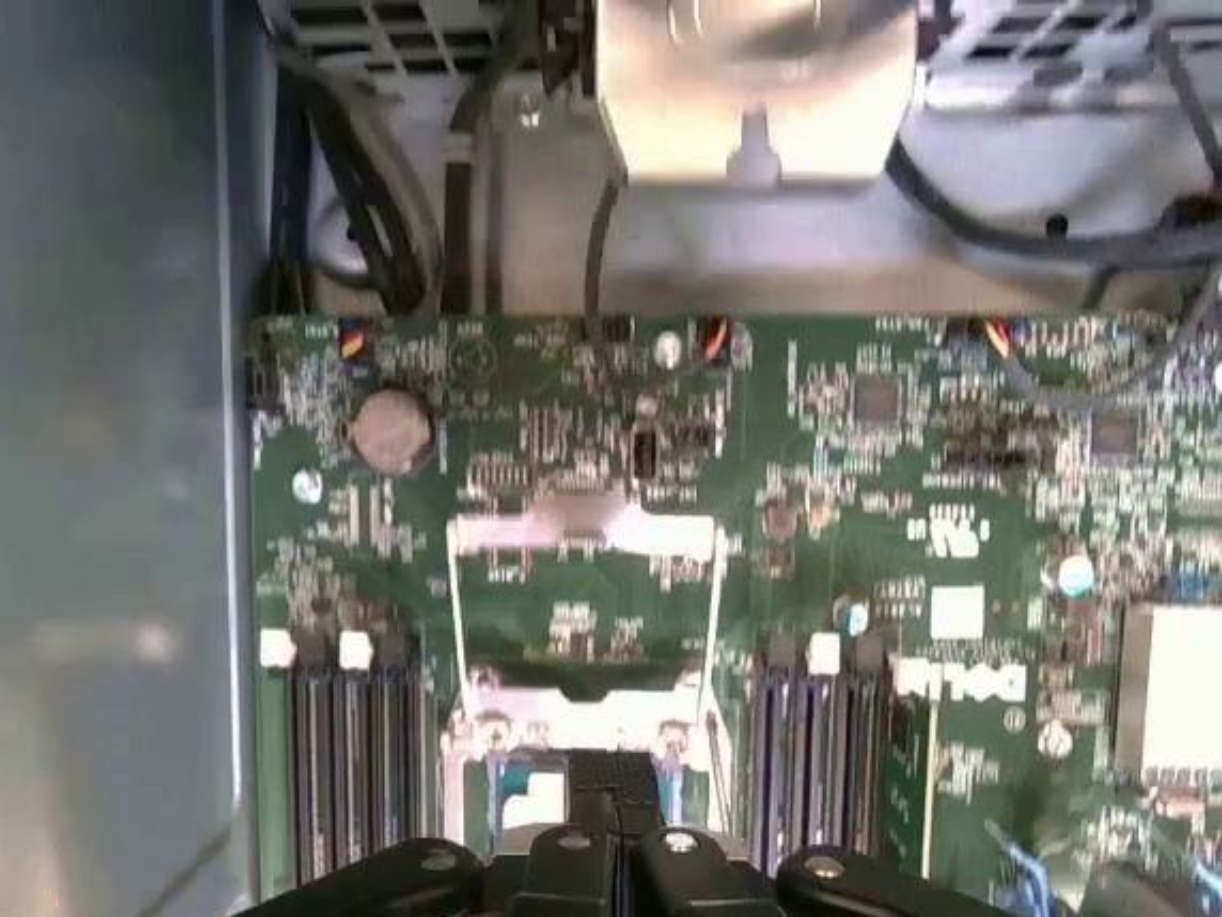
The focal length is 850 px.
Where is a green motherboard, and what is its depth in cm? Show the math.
Position in the image: (787, 556)
Endpoints: (257, 618), (1124, 618)
Apparent span = 1124 − 257 = 867 px
Physical span ≈ 22.5 cm
Distance from the camera = focal length × physical span / apparent span = 850 × 22.5 / 867 = 22.1 cm
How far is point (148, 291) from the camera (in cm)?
17.7
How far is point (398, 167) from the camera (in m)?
0.231
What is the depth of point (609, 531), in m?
0.216
